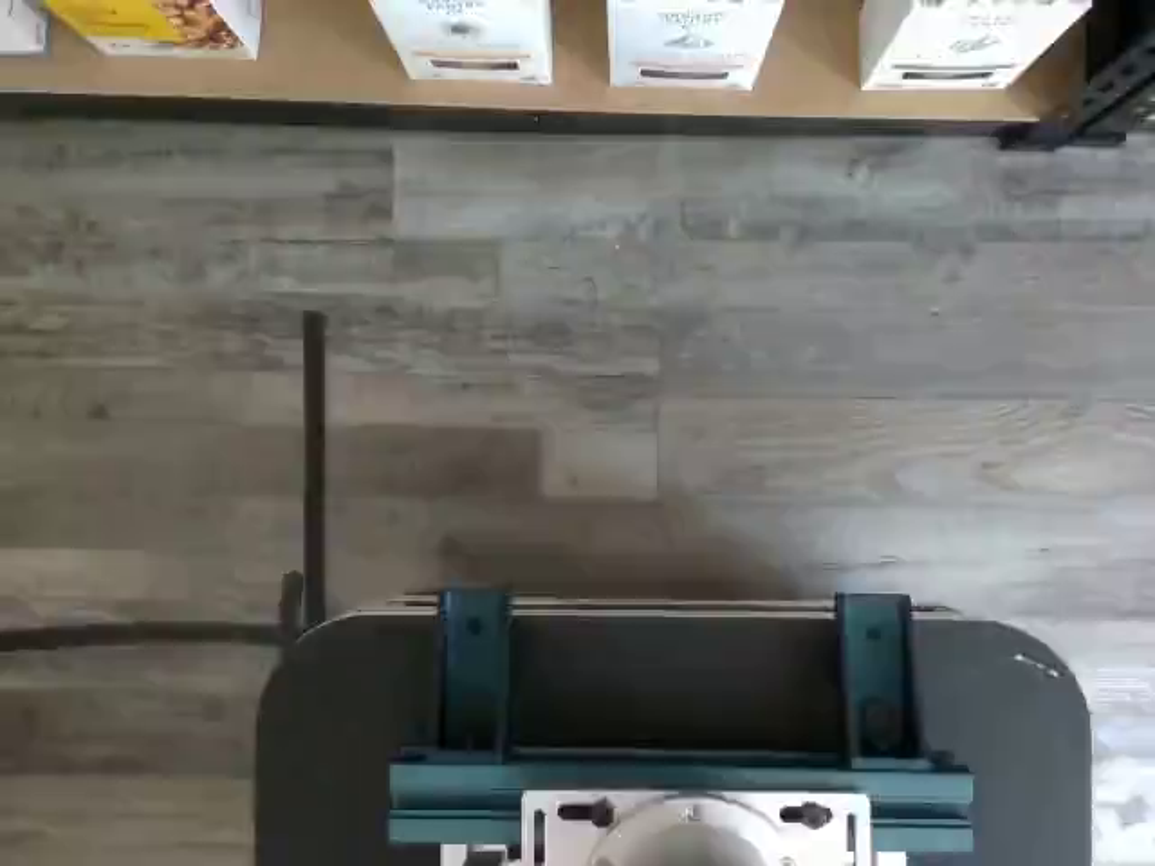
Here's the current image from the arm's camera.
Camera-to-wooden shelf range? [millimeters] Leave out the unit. 928
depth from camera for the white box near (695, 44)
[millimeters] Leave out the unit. 813
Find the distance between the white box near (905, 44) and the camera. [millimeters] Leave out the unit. 805
